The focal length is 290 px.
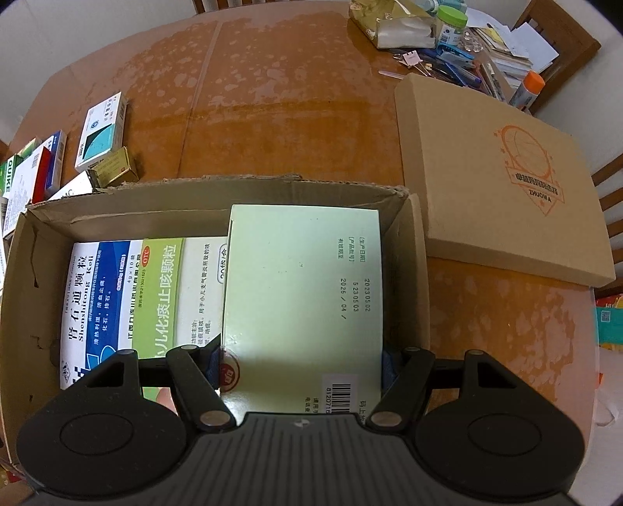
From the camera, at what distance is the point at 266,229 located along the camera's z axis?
0.12 meters

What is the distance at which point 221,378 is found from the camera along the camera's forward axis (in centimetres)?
10.7

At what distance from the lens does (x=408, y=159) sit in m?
0.26

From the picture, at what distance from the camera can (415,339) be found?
0.12 metres

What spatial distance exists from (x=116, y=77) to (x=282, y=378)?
52.6 cm

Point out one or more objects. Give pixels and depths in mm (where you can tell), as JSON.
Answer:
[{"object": "blue-and-white box", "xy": [94, 300]}, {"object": "open cardboard carton", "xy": [218, 187], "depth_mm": 131}, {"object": "pale green box", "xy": [304, 280], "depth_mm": 115}, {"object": "closed flat carton", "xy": [502, 175], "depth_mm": 225}, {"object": "wooden table", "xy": [273, 97], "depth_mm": 297}, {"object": "green-and-white box", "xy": [171, 296], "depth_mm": 191}]

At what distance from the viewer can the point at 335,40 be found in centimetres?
32.7

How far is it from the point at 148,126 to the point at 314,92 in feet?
0.68

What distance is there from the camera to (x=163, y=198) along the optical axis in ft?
0.46

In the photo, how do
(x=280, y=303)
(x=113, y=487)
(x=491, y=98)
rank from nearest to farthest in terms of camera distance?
(x=113, y=487)
(x=280, y=303)
(x=491, y=98)

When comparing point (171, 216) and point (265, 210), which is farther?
point (171, 216)

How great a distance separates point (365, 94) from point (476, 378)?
0.33 metres

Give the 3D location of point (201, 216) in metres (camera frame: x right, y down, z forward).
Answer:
(-0.057, -0.031, 0.158)

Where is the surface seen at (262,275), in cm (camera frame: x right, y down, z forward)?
(-1.5, 0.2, 11.5)

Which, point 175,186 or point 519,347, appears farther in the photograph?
point 519,347

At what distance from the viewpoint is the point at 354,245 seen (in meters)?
0.12

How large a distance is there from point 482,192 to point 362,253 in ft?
0.61

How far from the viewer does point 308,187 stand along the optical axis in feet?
0.42
